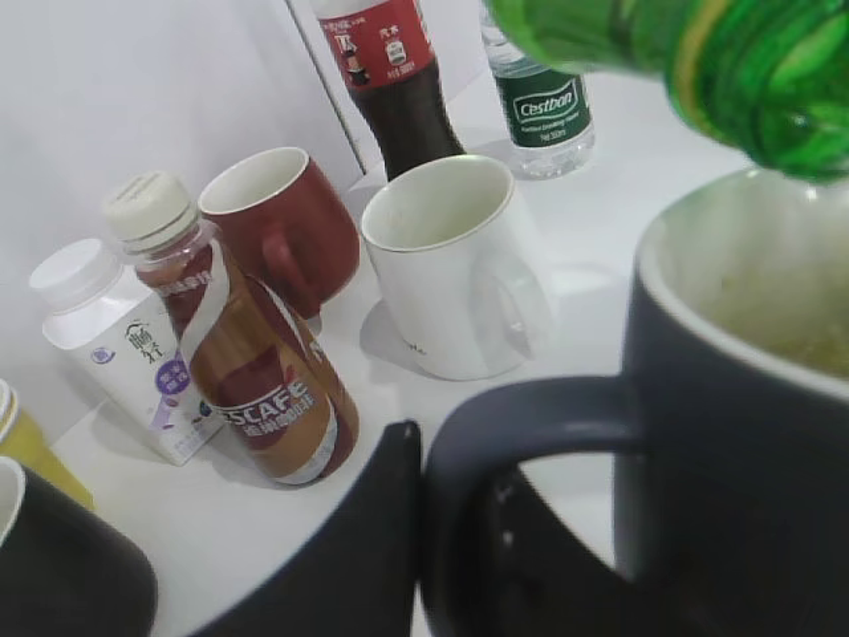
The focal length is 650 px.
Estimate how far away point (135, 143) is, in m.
0.432
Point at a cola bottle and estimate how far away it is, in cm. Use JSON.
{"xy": [399, 80], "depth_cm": 40.4}
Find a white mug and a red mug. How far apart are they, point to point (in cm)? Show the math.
White mug: at (458, 266), depth ≈ 29.9 cm
Red mug: at (285, 226), depth ≈ 40.2 cm
Offset across the image ≈ 10.5 cm
Depth offset = 40.2 - 29.9 = 10.3 cm
Total distance = √(offset across the image² + depth offset²) = √(10.5² + 10.3²) = 14.7 cm
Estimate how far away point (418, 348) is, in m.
0.343
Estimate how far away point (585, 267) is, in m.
0.384
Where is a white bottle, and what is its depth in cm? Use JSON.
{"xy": [113, 351], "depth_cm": 32.5}
